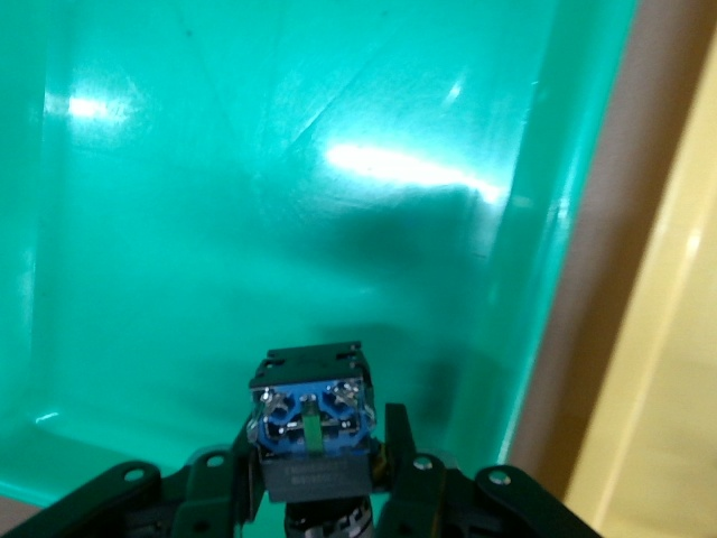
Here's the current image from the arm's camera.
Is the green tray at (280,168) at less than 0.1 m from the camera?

nope

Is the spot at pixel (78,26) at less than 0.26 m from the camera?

yep

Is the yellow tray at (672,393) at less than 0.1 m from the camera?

nope

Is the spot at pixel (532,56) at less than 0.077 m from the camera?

nope

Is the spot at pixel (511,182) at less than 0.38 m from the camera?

yep

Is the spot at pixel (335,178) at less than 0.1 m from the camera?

nope

